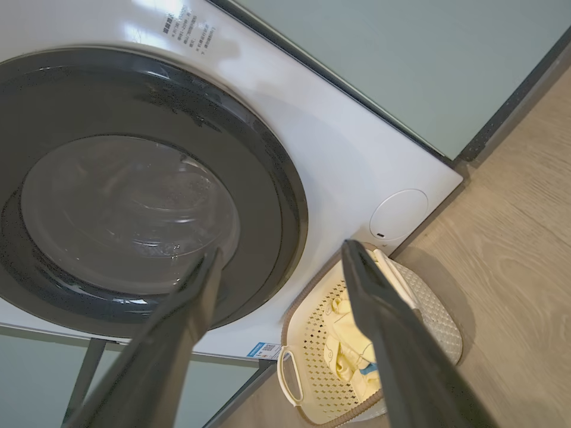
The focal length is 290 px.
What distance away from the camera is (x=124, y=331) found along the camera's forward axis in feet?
1.591

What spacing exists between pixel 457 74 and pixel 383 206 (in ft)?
0.705

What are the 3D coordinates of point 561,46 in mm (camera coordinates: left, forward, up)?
(-401, 399, 244)

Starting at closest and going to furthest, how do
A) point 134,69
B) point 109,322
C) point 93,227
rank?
point 134,69 < point 93,227 < point 109,322

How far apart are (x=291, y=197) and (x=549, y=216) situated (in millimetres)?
366

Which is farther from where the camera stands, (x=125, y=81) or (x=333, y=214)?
(x=333, y=214)

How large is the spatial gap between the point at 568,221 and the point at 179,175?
1.738 ft

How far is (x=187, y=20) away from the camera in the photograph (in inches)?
10.93

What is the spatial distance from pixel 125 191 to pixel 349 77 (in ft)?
1.091

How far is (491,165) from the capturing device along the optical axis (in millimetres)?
495

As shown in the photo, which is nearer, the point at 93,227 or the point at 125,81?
the point at 125,81

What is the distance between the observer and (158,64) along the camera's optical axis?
10.72 inches

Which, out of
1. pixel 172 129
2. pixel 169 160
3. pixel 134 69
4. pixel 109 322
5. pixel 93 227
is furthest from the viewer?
pixel 109 322

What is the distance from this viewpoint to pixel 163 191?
1.345 feet

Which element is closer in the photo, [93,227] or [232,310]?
[93,227]

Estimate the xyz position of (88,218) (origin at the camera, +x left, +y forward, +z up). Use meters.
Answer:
(0.286, 0.409, -0.007)

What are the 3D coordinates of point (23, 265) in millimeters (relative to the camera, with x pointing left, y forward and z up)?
(375, 395, -74)

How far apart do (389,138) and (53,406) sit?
0.916 m

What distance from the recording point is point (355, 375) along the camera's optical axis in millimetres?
518

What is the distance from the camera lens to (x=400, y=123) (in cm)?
40.4

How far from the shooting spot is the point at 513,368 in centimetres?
37.0

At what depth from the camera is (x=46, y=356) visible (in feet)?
1.717

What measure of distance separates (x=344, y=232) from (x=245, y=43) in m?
0.323
